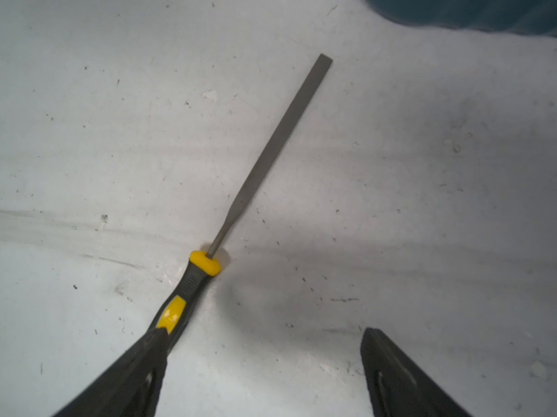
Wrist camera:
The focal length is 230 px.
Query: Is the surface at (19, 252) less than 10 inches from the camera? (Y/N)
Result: Y
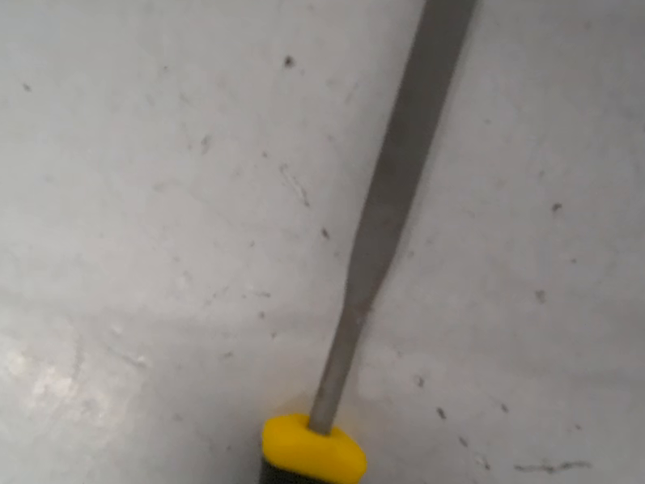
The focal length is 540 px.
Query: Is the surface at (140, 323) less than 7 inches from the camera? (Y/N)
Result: Y
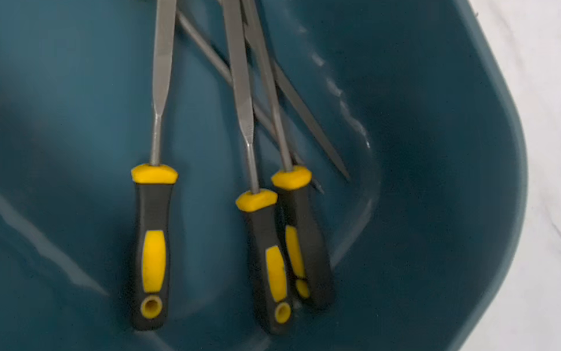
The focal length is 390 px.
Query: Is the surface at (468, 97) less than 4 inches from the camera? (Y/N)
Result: N
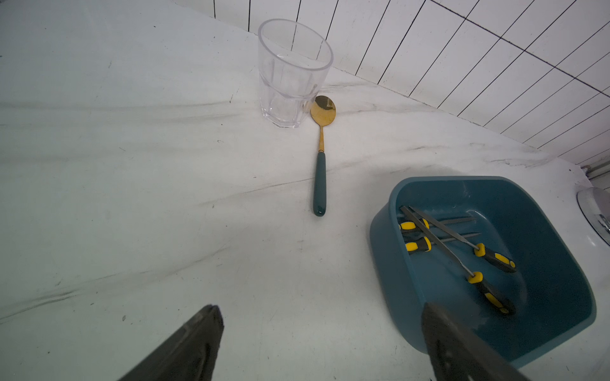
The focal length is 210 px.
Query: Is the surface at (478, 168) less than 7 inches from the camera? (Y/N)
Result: N
